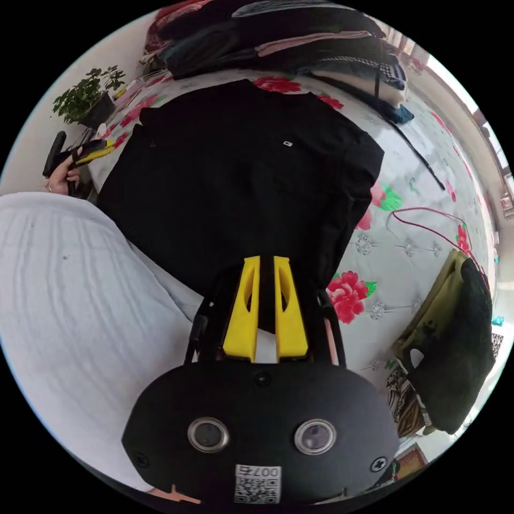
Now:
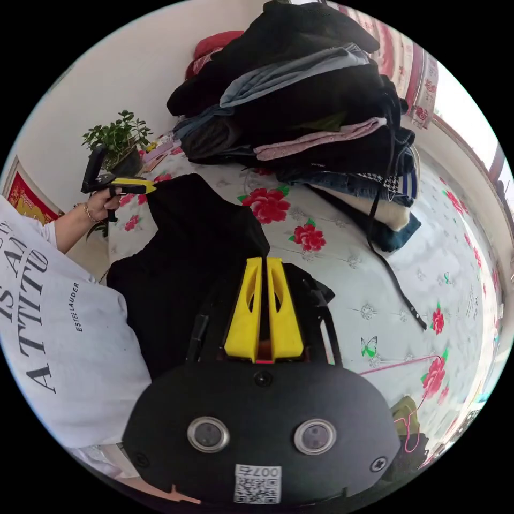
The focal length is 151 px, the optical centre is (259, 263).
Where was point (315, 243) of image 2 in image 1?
[335, 105]
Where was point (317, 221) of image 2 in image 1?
[330, 94]
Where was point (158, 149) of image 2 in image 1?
[131, 89]
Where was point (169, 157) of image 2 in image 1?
[146, 89]
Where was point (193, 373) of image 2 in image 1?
on the gripper
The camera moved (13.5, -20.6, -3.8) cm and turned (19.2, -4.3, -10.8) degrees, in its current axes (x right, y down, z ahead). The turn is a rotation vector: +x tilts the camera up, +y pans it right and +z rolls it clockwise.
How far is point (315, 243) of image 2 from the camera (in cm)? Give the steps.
In image 1: (335, 105)
Lens distortion: too large to triangulate
Depth by eye ~ 34.8 cm
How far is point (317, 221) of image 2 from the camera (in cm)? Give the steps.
In image 1: (330, 94)
Lens distortion: too large to triangulate
Depth by eye ~ 37.1 cm
